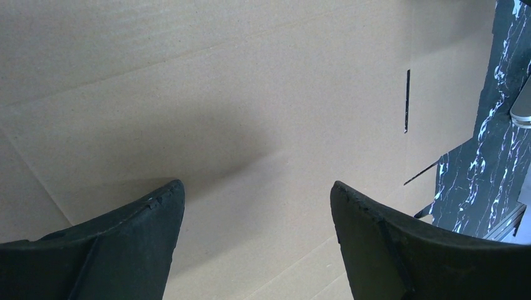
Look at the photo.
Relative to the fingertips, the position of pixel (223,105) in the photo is higher.
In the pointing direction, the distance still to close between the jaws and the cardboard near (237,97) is 3.6 centimetres.
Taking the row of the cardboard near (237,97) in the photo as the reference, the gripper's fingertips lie below it.
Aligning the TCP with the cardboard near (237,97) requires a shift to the left.
